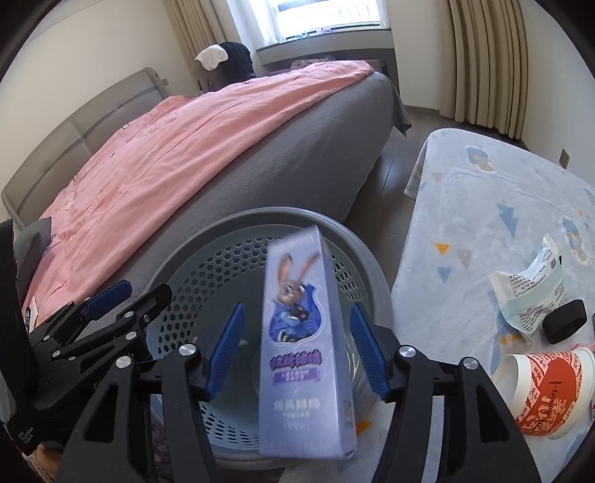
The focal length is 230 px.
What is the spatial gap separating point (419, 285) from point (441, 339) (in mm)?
52

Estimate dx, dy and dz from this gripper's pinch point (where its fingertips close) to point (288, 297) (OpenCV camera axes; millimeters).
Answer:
(-7, -8, 5)

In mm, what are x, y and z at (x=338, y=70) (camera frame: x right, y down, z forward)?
(142, -632, 618)

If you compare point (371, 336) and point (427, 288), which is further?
point (427, 288)

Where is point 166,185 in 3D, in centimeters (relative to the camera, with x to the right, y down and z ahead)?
(-20.2, -9.7, 29.6)

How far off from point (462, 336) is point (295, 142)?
0.402 m

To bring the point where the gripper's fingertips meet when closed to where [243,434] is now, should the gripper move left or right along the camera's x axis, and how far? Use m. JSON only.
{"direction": "left", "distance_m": 0.057}

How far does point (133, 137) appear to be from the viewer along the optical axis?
114.4 centimetres

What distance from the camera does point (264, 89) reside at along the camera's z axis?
523mm

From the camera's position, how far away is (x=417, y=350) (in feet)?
0.240

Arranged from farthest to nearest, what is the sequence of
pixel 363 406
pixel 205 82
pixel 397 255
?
pixel 205 82, pixel 397 255, pixel 363 406

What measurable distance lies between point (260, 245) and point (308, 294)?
17.5cm

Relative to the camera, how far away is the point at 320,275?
13.6 cm

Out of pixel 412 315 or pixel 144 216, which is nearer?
pixel 412 315

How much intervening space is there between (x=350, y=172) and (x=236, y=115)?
32.5cm

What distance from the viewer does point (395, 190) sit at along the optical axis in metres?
0.972

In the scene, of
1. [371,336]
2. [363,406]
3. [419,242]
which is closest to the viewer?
[371,336]

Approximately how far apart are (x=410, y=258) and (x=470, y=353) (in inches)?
4.10

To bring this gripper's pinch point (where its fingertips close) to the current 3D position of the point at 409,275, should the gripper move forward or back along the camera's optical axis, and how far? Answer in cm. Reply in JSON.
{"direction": "forward", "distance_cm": 5.5}

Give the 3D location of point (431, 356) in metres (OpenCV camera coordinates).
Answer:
(0.100, 0.081, 0.136)

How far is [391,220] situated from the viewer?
86.7 centimetres

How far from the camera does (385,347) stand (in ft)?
0.262

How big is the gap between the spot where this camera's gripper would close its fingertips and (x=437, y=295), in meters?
0.123

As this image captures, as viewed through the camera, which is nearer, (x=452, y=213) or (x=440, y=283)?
(x=440, y=283)

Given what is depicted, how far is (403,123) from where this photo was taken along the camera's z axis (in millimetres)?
861

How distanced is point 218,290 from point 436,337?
0.918 ft

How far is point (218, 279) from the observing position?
1.009 ft
